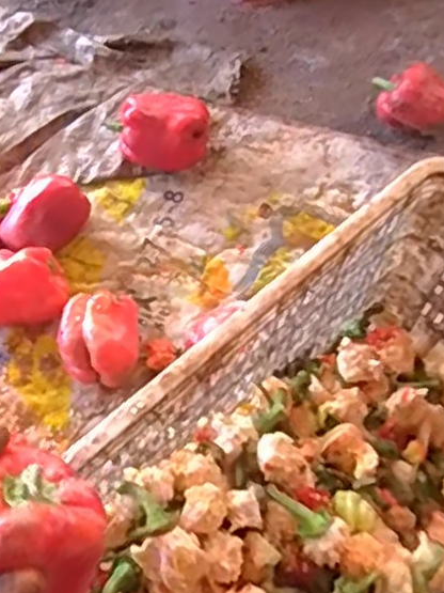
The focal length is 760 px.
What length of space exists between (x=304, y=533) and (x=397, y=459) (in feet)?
0.55

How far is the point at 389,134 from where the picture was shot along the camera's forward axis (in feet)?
3.61

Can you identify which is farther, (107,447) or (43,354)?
(43,354)

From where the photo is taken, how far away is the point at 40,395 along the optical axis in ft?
2.92

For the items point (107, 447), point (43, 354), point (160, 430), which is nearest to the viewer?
point (107, 447)

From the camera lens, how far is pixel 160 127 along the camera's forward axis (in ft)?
3.20

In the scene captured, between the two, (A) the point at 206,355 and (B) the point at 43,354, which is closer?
(A) the point at 206,355

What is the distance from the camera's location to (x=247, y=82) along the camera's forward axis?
112.1 cm

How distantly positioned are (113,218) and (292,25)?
449 mm

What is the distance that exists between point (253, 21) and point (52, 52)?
319 mm

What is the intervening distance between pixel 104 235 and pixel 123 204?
0.05 meters

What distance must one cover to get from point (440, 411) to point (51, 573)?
53.9 cm

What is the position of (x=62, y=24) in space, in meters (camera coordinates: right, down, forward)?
(-0.254, -0.435, 1.168)

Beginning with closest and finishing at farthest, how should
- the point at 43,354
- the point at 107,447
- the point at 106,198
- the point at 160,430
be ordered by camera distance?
the point at 107,447 < the point at 160,430 < the point at 43,354 < the point at 106,198

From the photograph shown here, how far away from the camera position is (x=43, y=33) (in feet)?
3.76

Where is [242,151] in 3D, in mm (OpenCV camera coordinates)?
(27, -204, 1066)

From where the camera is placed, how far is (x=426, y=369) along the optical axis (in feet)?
2.84

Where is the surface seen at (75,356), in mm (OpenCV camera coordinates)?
(-164, 66, 841)

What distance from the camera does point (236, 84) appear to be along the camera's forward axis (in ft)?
3.66

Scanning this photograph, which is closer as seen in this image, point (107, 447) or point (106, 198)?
point (107, 447)

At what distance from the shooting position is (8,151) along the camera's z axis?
1.04m

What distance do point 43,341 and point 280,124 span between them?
45.8 cm

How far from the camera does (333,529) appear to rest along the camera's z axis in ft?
2.20
